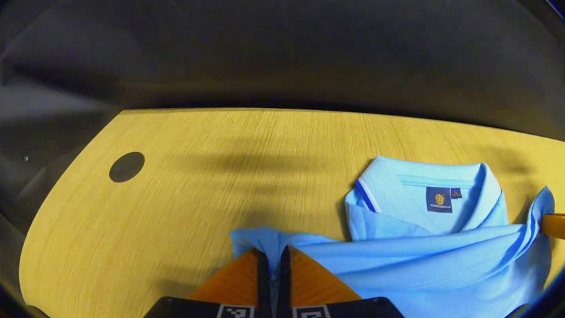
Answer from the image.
- Find the distance between pixel x=242, y=259 and the wooden counter at x=168, y=200. I need it in cm.
- approx. 11 cm
- Need depth of pixel x=152, y=158 from the camera. I need it in cm.
- approx. 23 cm
- I need to know which of pixel x=296, y=243 and pixel x=223, y=206 is farther from the camera.
- pixel x=223, y=206
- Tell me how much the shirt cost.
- I can't tell the shirt's price from the photo.
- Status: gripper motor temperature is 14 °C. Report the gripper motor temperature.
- The gripper motor temperature is 14 °C.
- Depth reading at the wooden counter at x=168, y=200 (cm)?
- approx. 18 cm
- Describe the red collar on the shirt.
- The collar is light blue, not red.
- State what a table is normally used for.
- Putting things on or working at.
